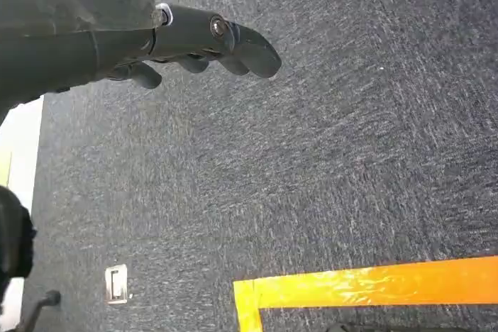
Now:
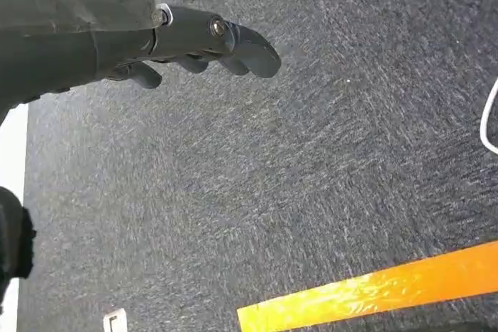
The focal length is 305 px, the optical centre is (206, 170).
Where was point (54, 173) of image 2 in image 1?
[70, 126]
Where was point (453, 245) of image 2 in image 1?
[460, 253]
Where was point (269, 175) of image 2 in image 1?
[283, 156]
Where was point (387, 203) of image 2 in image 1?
[400, 201]
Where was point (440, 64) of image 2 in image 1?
[487, 62]
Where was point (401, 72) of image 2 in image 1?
[441, 65]
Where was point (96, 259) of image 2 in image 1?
[103, 215]
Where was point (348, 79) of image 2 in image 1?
[382, 67]
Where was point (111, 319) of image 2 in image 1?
[112, 272]
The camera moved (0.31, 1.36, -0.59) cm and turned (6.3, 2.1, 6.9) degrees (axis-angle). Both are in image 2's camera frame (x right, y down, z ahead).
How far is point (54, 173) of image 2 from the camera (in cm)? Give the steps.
In image 1: (70, 126)
Lens distortion: small
Corrected for the turn = (70, 126) rotated by (-6.3, -2.1, -6.9) degrees = (55, 177)
Shift in y = 177 - 173 = 4 px, too small to triangulate
Depth by eye ≈ 142.5 cm
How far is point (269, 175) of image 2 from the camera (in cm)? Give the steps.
In image 1: (283, 156)
Lens distortion: small
Corrected for the turn = (283, 156) rotated by (-6.3, -2.1, -6.9) degrees = (271, 181)
Shift in y = 181 - 175 = 6 px, too small to triangulate
Depth by eye ≈ 67.9 cm
